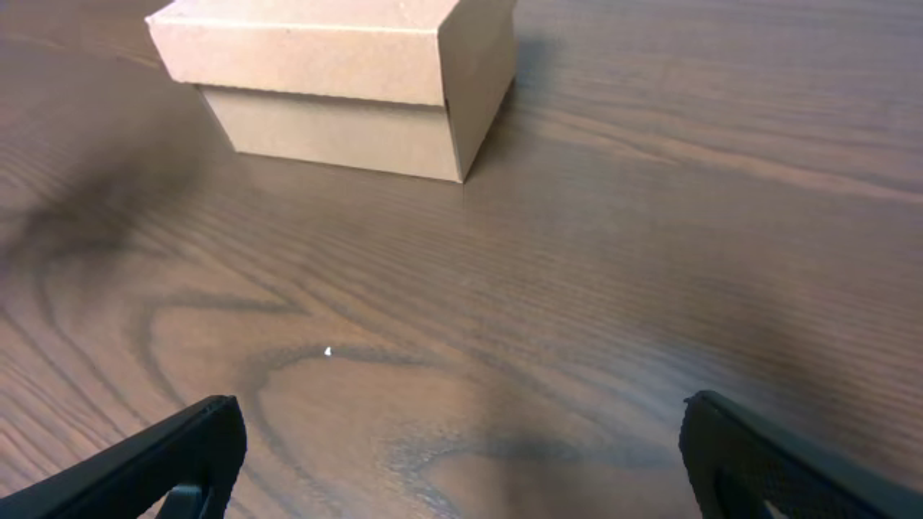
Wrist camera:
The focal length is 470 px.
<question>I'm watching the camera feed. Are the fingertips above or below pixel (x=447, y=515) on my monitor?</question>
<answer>above</answer>
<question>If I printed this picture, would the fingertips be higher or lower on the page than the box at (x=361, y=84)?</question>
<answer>lower</answer>
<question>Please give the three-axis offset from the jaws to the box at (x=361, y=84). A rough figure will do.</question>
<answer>5 cm to the left, 5 cm up, 20 cm forward</answer>
